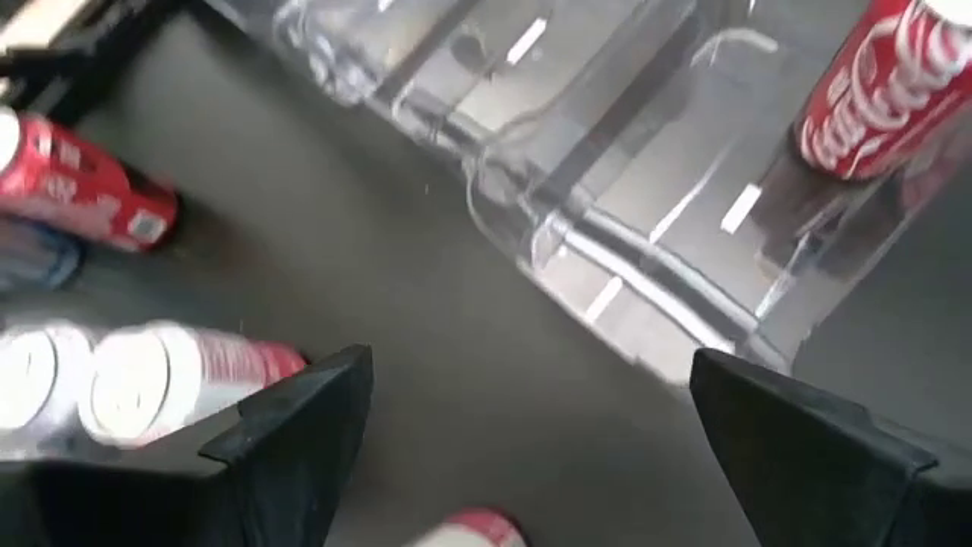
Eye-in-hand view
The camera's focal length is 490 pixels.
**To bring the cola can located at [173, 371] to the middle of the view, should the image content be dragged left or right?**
right

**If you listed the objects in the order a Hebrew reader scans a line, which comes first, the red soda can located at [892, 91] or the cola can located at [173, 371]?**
the red soda can

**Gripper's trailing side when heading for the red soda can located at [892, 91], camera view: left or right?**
left

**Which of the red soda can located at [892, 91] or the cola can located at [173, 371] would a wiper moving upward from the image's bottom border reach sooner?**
the cola can

